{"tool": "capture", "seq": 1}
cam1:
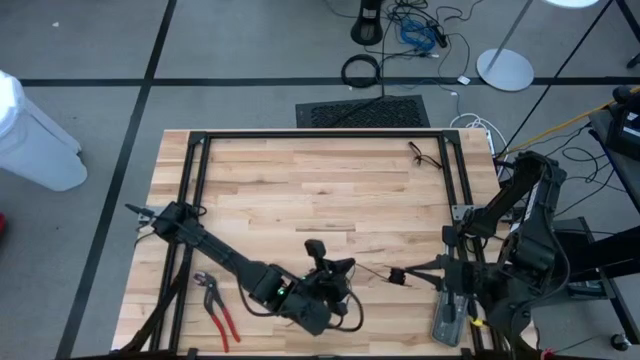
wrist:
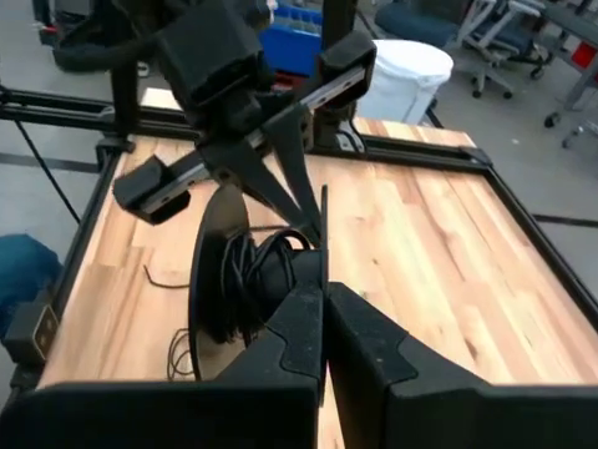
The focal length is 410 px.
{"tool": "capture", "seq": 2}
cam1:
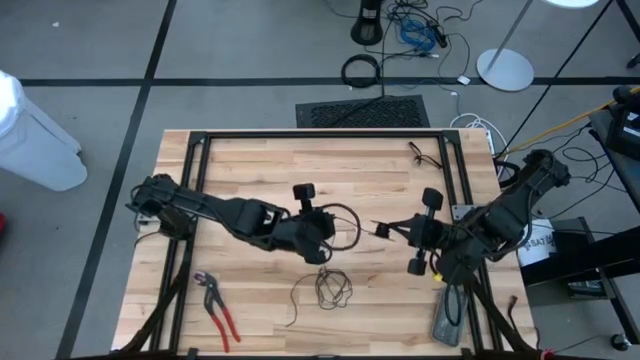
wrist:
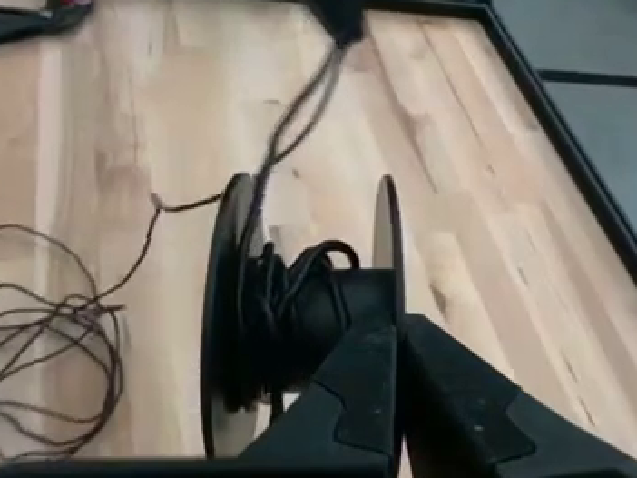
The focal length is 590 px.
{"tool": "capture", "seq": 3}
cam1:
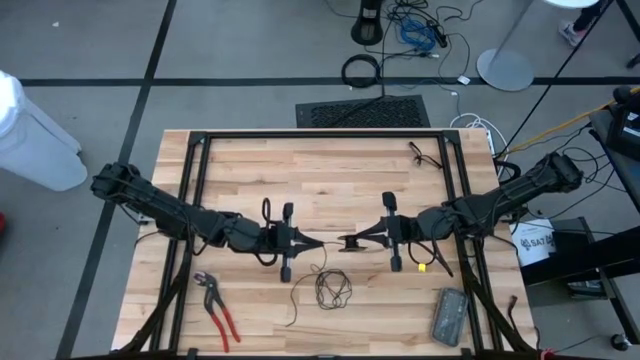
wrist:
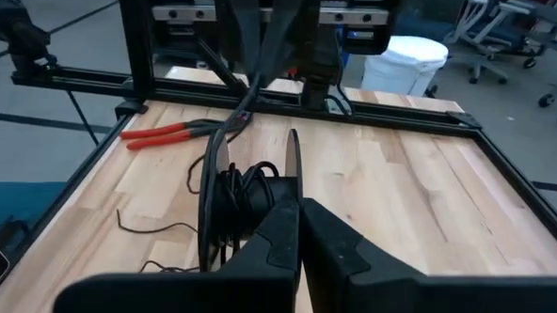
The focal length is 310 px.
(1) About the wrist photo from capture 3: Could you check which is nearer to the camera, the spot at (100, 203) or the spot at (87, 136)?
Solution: the spot at (100, 203)
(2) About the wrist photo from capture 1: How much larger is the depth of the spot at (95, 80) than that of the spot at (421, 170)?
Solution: approx. 4.6 feet
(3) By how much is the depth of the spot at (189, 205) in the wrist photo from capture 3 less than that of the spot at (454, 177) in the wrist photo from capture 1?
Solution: 1.3 feet
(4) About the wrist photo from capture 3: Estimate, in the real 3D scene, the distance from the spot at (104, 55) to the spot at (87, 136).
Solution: approx. 3.7 feet
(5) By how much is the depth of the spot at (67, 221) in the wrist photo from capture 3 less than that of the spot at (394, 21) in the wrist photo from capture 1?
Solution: 7.2 feet
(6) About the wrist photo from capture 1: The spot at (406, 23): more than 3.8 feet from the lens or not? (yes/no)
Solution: yes
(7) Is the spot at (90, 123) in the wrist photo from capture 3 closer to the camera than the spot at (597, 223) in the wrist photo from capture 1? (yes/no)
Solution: yes
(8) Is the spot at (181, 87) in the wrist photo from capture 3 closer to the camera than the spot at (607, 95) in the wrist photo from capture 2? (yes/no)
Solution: yes
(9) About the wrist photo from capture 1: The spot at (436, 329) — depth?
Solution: approx. 1.8 feet
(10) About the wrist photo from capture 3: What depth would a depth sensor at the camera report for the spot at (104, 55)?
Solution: approx. 8.1 feet
